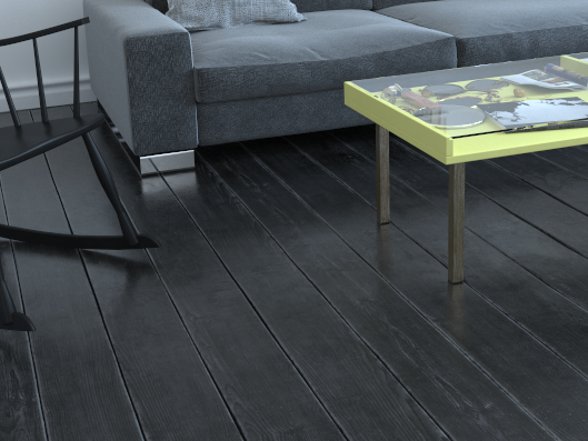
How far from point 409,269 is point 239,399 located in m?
0.71

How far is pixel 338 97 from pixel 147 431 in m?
1.78

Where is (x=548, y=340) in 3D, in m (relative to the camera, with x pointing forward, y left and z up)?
(2.15, -0.54, -0.25)

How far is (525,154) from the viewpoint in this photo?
11.0 feet

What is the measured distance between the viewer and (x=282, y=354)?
6.98 ft

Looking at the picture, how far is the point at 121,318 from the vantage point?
2.31m

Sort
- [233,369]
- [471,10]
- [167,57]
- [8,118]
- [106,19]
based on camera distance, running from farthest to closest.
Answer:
1. [8,118]
2. [471,10]
3. [106,19]
4. [167,57]
5. [233,369]

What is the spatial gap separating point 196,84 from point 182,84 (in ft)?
0.14

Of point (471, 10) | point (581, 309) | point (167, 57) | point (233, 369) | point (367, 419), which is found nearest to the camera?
point (367, 419)

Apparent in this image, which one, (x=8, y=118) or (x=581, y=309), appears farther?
(x=8, y=118)

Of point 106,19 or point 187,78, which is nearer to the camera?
point 187,78

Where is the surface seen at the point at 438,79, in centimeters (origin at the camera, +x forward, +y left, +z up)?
(1132, -166, 163)

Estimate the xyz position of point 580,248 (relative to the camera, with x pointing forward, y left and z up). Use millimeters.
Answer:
(2603, -741, -68)

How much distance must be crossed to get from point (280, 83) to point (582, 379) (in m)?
1.60

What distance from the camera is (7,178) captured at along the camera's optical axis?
3301mm

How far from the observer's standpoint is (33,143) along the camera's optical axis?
2.28 meters

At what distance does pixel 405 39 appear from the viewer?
343 centimetres

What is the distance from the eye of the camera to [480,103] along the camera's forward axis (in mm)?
10545

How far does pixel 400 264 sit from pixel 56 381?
94cm

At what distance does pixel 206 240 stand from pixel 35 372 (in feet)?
2.41

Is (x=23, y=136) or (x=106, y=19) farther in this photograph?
(x=106, y=19)

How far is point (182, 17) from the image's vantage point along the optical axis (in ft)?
11.7

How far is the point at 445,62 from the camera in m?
3.45
